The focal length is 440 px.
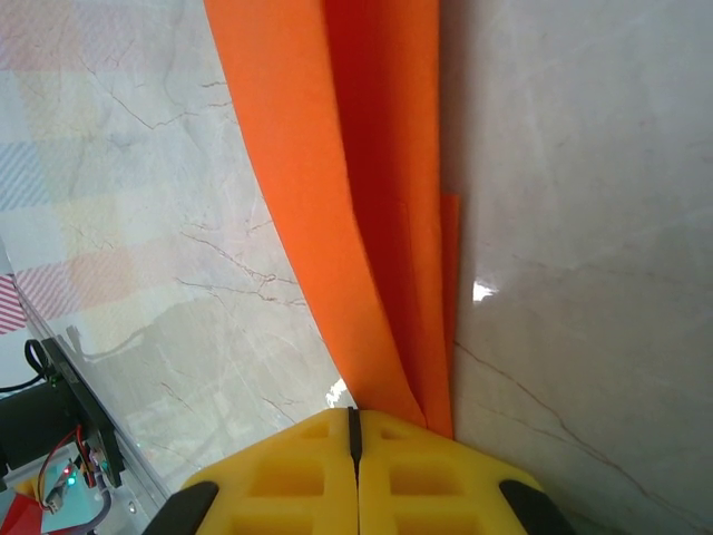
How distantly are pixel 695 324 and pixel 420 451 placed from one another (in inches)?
1.70

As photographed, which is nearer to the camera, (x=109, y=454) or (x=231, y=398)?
(x=231, y=398)

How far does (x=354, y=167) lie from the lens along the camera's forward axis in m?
0.07

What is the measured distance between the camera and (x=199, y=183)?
0.12 meters

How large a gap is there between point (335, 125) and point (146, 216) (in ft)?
0.36

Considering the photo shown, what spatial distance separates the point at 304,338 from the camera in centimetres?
10.2

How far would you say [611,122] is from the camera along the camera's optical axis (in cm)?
4.6

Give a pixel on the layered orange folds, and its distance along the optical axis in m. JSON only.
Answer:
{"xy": [345, 167], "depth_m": 0.069}

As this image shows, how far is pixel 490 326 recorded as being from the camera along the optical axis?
64 mm

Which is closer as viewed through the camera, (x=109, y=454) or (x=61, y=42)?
(x=61, y=42)

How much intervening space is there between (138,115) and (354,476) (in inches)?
4.87

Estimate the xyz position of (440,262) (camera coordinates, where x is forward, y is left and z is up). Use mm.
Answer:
(65, -13, 1)

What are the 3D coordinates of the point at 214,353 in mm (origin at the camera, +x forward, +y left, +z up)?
(146, 46, -28)

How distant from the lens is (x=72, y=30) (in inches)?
6.05

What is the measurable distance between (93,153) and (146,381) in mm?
115

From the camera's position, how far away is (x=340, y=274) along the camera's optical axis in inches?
3.07

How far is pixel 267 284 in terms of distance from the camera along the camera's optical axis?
0.350 ft

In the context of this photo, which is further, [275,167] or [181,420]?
[181,420]
